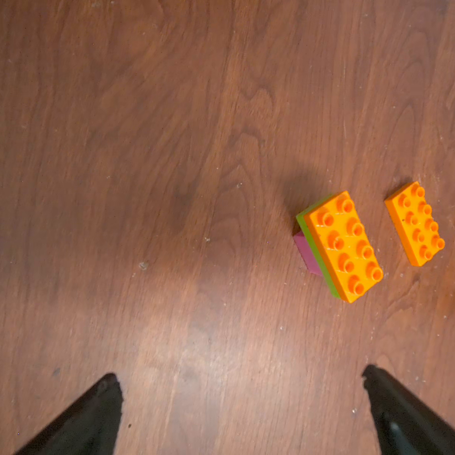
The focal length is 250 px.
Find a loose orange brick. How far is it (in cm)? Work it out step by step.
Position in the image: (414, 224)
Edges: (401, 188), (430, 259)
Apparent size = √((430 - 401)² + (259 - 188)²) = 77 px
Actual size ≈ 6.4 cm
Depth = focal length · actual size / apparent size = 250 · 6.4 / 77 = 20.8 cm
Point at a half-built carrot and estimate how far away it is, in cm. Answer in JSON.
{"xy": [342, 243], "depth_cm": 16.3}
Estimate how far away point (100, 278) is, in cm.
16.2
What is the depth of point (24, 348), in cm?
15.2
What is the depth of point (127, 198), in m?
0.165
